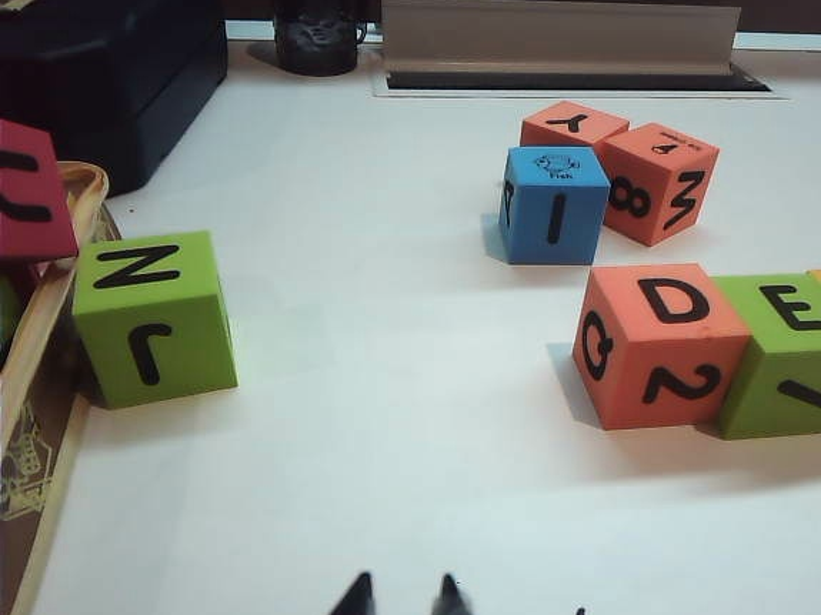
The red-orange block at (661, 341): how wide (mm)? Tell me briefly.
Best guess: 78mm.
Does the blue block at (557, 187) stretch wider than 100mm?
No
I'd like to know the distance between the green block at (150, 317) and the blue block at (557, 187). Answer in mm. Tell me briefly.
Approximately 207mm.
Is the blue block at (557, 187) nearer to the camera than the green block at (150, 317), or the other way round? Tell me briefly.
The green block, by the look of it.
